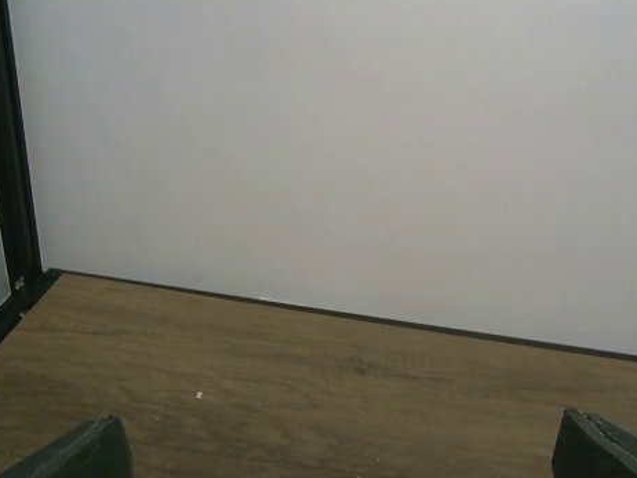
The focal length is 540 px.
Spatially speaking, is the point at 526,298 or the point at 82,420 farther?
the point at 526,298

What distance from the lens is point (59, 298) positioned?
64.1 cm

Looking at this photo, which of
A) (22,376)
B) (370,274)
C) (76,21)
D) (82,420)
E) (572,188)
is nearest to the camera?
(82,420)

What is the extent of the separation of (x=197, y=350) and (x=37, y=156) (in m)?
0.302

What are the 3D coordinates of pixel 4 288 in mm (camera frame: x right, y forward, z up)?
(-395, 691, -63)

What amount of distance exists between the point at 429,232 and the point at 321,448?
11.44 inches

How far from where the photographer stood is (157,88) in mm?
603

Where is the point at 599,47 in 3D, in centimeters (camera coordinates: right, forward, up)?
(29.2, 54.9, 19.9)

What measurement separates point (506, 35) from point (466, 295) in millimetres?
320

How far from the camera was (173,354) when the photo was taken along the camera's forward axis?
585mm

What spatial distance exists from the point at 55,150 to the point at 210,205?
0.621ft

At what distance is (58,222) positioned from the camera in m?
0.688

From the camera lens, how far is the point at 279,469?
0.477 m

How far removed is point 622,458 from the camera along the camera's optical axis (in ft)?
0.233

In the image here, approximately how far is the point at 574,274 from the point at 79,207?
627mm

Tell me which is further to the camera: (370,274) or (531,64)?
(370,274)

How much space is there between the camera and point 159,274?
71.2cm

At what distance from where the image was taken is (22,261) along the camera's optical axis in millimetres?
693

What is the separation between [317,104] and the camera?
597 millimetres

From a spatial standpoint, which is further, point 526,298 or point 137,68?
point 526,298

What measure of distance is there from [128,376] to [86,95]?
313 mm

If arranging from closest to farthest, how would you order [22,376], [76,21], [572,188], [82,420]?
1. [82,420]
2. [22,376]
3. [76,21]
4. [572,188]

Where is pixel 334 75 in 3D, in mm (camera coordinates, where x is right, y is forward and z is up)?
(17, 582, 175)
